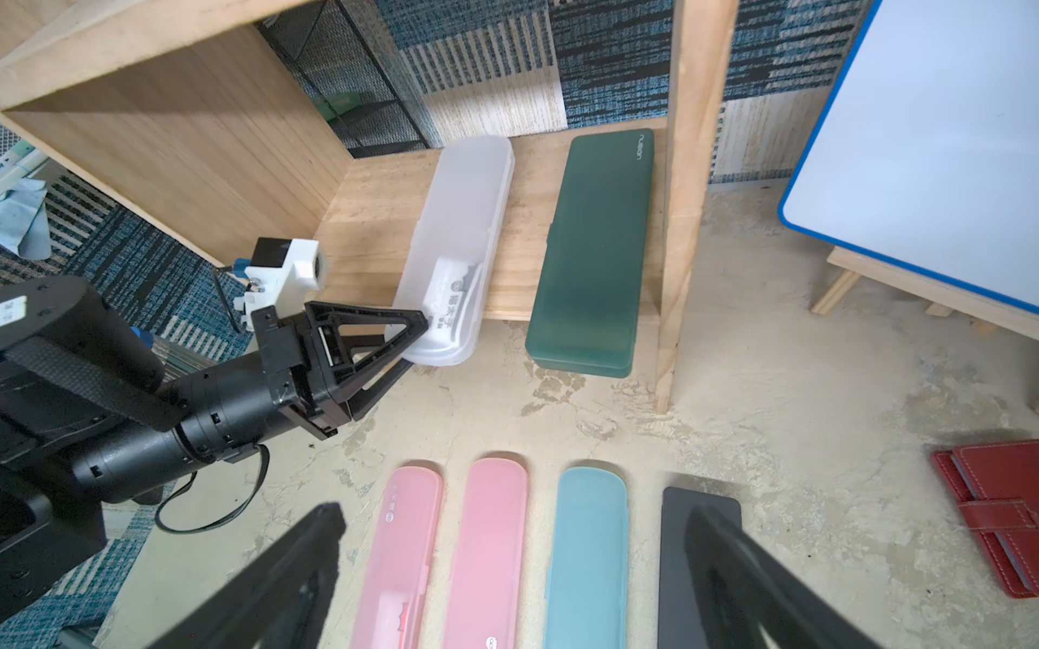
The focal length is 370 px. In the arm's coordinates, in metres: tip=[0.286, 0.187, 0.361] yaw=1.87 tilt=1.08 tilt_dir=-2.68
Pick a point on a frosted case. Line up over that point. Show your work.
Frosted case: at (466, 224)
Where the gripper would land: (610, 570)
Error right in the picture ≈ -0.079 m
Error up in the picture ≈ 0.239 m
Picture right, in the arm's axes = (cos(yaw), sin(yaw)) = (cos(1.87), sin(1.87)) = (-0.295, 0.956)
Picture up, in the arm's axes = (-sin(yaw), cos(yaw)) = (-0.956, -0.295)
Move = error right * picture right + error up * picture up = -0.079 * (-0.295, 0.956) + 0.239 * (-0.956, -0.295) = (-0.205, -0.146) m
Target = tip + move = (0.286, 0.187) + (-0.205, -0.146) = (0.081, 0.041) m
Length of the move = sqrt((-0.205)^2 + (-0.146)^2) = 0.252 m
Lined up before moving (within 0.02 m)? 0.252 >= 0.02, so no
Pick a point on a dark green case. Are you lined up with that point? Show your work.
Dark green case: at (597, 253)
Where the gripper would land: (610, 570)
Error right in the picture ≈ 0.030 m, ignoring height (the point only appears left of the landing spot because of the viewpoint)
Error up in the picture ≈ 0.177 m
Picture right, in the arm's axes = (cos(yaw), sin(yaw)) = (cos(1.87), sin(1.87)) = (-0.295, 0.956)
Picture up, in the arm's axes = (-sin(yaw), cos(yaw)) = (-0.956, -0.295)
Move = error right * picture right + error up * picture up = 0.030 * (-0.295, 0.956) + 0.177 * (-0.956, -0.295) = (-0.178, -0.024) m
Target = tip + move = (0.286, 0.187) + (-0.178, -0.024) = (0.108, 0.163) m
Length of the move = sqrt((-0.178)^2 + (-0.024)^2) = 0.180 m
Lined up (within 0.02 m)? 0.180 >= 0.02, so no
